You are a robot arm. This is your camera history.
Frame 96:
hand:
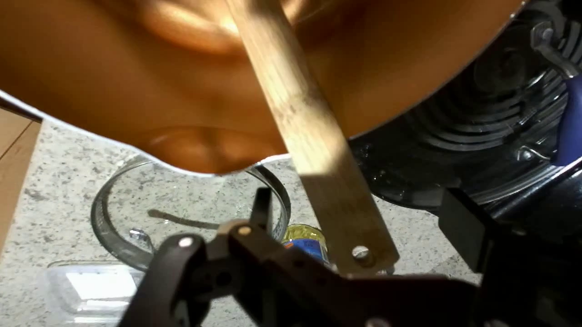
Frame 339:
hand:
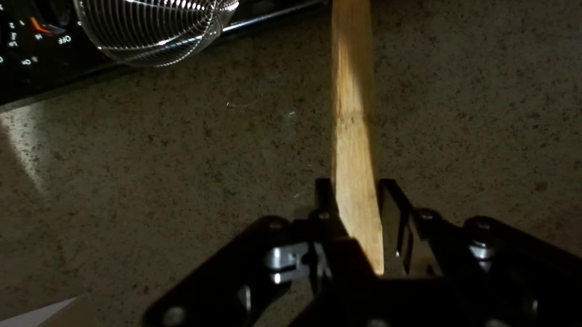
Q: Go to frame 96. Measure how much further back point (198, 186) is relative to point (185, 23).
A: The gap is 17.1 centimeters.
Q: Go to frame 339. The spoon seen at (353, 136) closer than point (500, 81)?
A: yep
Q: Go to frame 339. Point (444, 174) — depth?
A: 47.6 centimeters from the camera.
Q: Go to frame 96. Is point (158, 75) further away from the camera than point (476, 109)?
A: nope
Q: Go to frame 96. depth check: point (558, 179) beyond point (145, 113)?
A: yep
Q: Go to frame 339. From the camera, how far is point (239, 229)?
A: 46.3 centimeters or so.
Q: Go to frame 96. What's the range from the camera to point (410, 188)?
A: The depth is 37.6 centimeters.
